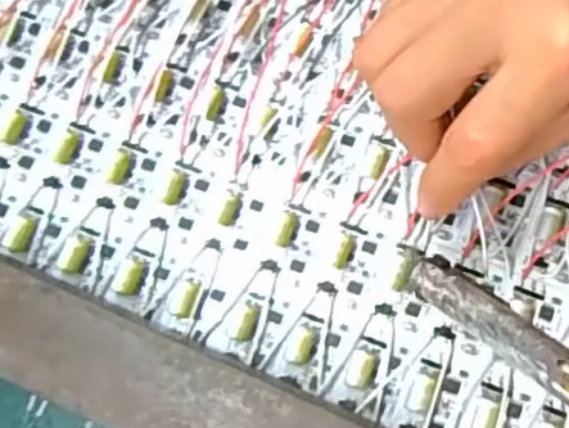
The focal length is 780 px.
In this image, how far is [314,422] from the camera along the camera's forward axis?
26.1cm

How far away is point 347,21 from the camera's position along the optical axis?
0.992 ft

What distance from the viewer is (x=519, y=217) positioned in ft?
0.901

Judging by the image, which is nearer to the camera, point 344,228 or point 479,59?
point 479,59

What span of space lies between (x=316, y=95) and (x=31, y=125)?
11.0 cm

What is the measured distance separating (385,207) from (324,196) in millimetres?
23

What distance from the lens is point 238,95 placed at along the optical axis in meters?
0.306

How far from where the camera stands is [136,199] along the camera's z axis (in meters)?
0.306

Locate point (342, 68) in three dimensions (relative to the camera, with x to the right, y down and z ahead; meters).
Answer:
(0.022, -0.056, 0.299)

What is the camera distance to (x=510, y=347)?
20.9 centimetres

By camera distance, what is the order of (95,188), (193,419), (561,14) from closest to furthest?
(561,14) < (193,419) < (95,188)

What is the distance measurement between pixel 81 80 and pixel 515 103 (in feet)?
0.589

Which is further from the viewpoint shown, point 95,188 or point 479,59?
point 95,188

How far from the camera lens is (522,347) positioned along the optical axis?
207mm

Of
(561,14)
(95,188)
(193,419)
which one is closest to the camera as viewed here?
(561,14)

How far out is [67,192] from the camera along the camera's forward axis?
312 millimetres

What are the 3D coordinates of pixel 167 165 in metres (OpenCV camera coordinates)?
(-0.043, -0.019, 0.307)

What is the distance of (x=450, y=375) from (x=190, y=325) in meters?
0.093

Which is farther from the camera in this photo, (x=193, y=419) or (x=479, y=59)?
(x=193, y=419)

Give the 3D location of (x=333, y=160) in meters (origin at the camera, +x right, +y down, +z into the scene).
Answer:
(0.019, -0.020, 0.293)

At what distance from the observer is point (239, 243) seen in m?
0.295

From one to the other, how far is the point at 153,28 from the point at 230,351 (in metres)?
0.130
